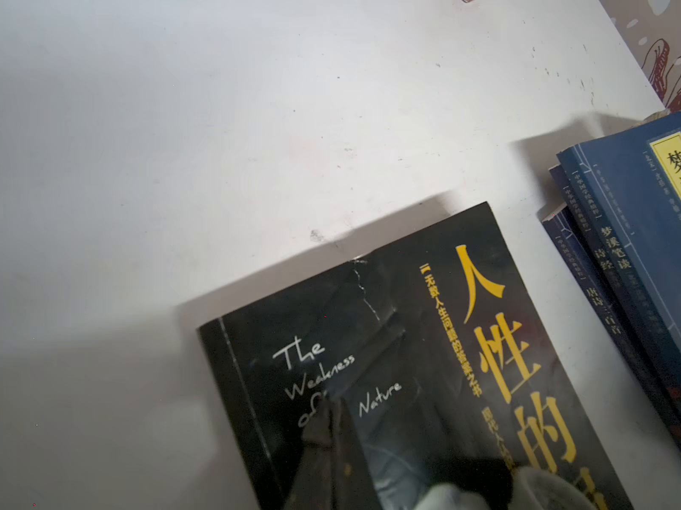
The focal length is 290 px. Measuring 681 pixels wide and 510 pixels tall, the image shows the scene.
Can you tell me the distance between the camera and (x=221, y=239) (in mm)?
111

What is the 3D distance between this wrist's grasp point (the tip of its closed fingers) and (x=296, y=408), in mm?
12

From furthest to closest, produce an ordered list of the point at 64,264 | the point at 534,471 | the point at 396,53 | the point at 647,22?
the point at 647,22, the point at 396,53, the point at 534,471, the point at 64,264

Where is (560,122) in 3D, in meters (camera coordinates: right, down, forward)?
(0.193, -0.110, 0.260)

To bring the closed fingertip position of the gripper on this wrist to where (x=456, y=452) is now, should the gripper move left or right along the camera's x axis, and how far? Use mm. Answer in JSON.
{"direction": "right", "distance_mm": 49}

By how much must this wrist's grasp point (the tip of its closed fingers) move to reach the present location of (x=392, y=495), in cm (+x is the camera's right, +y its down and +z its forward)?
(2.3, 3.1, 0.8)

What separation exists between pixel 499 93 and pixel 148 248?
10.25 inches

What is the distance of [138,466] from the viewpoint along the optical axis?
0.284 ft

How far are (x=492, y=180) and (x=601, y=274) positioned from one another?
0.097 metres

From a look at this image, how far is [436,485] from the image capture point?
109 mm

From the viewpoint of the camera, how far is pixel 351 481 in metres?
0.064

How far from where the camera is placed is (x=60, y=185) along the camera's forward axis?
0.094 m

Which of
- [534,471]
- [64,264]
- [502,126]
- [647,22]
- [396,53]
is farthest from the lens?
[647,22]

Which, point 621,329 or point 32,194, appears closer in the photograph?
point 32,194

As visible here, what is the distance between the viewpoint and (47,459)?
78 mm

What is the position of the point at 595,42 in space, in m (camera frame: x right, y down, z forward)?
(0.315, -0.247, 0.365)

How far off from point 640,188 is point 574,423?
17.0 cm

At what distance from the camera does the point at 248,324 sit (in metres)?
0.099

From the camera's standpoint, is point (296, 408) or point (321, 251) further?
point (321, 251)

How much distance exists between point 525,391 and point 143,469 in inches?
5.94

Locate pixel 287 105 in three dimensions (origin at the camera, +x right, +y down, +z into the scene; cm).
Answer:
(-2.7, -7.0, 14.1)

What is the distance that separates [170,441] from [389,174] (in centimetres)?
14.4

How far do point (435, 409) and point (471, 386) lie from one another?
0.020 metres

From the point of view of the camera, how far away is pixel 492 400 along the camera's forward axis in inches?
4.94

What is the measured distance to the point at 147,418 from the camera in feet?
0.296

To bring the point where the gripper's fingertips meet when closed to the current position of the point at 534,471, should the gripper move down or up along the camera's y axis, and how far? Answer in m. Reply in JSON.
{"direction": "down", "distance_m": 0.035}

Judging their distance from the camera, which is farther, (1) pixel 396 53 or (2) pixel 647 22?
(2) pixel 647 22
